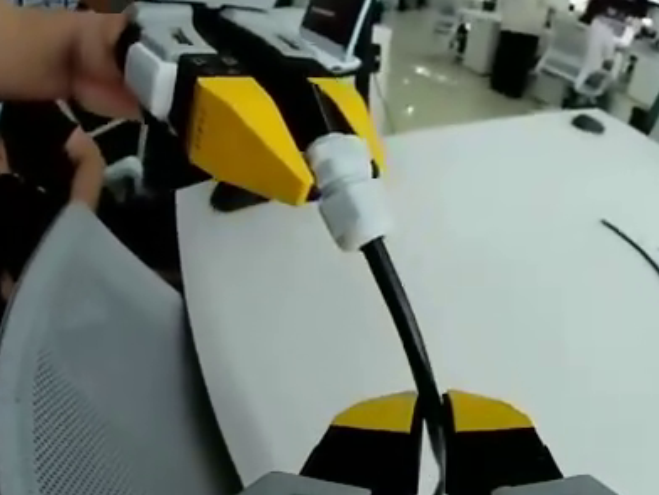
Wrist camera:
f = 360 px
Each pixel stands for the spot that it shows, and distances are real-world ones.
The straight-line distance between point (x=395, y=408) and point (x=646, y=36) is 613.3 cm.
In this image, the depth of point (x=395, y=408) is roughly 9.1 cm.
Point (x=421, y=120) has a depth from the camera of 254.7 cm.
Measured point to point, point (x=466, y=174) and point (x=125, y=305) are 51.5 cm apart.
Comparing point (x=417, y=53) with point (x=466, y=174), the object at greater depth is point (x=417, y=53).
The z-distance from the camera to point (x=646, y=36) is 293.2 cm.
